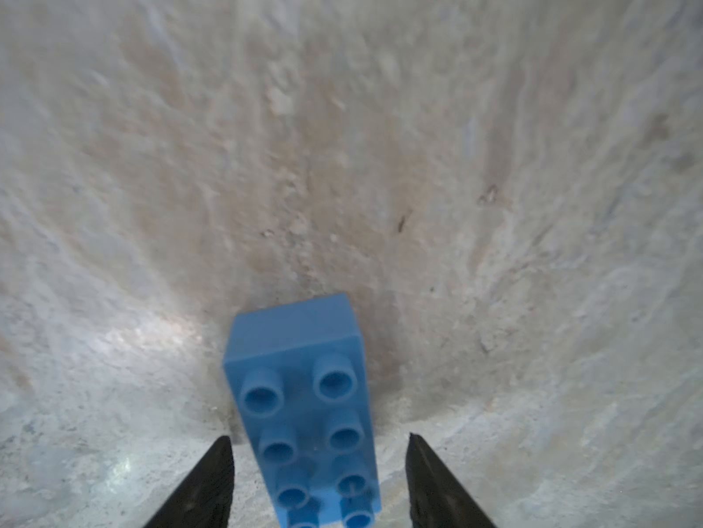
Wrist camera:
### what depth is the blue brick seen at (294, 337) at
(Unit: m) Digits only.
0.067

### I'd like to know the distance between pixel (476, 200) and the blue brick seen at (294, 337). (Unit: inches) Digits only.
2.2

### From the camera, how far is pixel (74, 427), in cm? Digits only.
8.0

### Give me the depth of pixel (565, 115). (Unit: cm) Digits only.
7.9

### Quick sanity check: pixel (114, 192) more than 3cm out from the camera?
yes

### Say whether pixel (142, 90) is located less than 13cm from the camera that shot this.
yes

